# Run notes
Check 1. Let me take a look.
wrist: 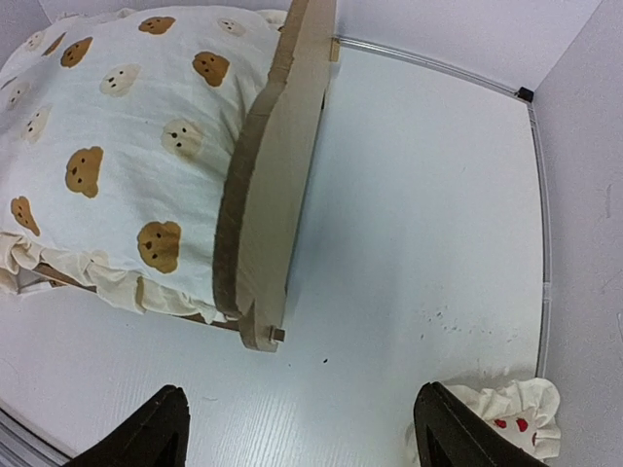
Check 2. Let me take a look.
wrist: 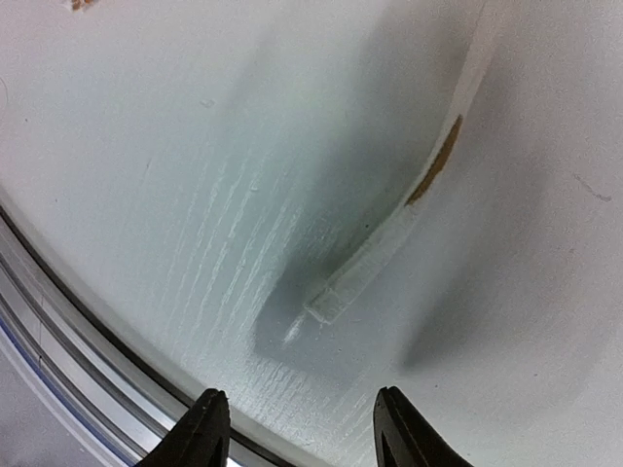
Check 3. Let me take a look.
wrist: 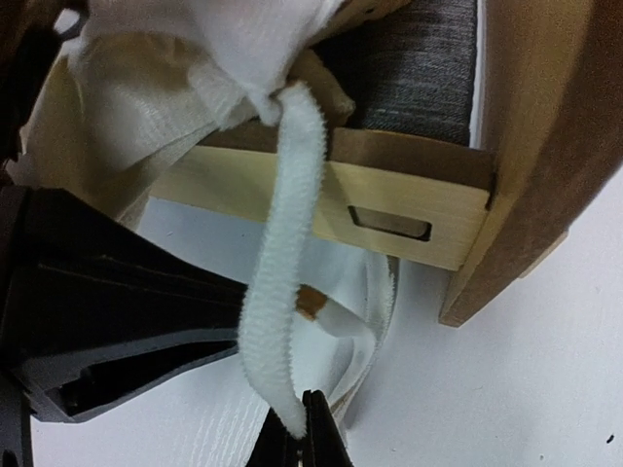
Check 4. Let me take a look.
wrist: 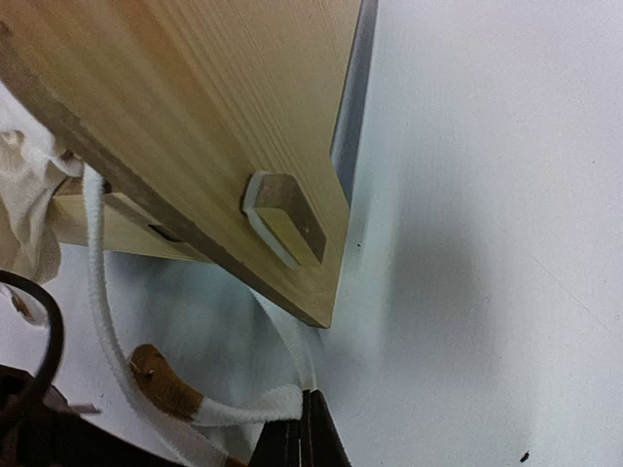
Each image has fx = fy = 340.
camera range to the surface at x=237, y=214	74mm
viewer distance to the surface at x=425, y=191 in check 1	413mm
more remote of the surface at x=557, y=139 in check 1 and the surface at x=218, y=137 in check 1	the surface at x=557, y=139 in check 1
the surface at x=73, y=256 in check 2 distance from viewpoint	132mm
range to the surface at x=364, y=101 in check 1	464mm
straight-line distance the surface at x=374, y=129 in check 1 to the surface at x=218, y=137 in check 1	263mm
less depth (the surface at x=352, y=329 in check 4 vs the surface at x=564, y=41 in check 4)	the surface at x=352, y=329 in check 4
